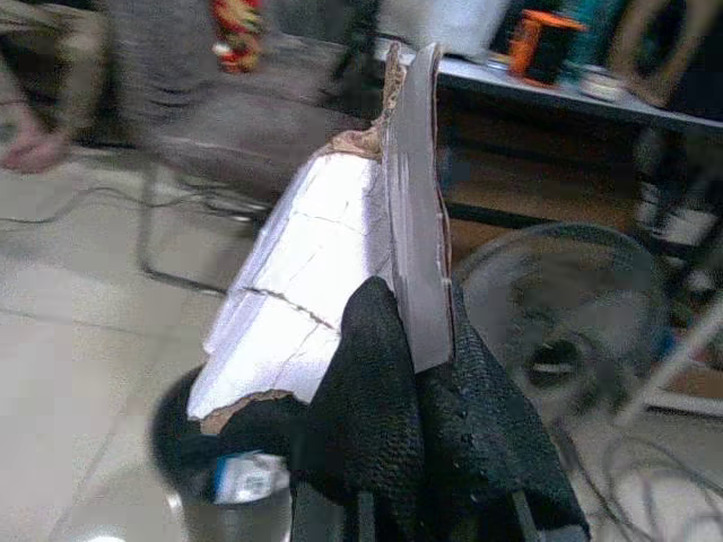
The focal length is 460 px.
**Estimate the distance from the camera to the spot at (686, 178). Measure in inches. Number only.**
34.4

**whether the spot at (642, 172) is farther from the viewer than the spot at (365, 403)**
yes

**Tell me the distance from the camera to the spot at (217, 498). Measure in inches. Number only.**
30.0

**The spot at (600, 255) — depth, in inches? Number only.**
28.5

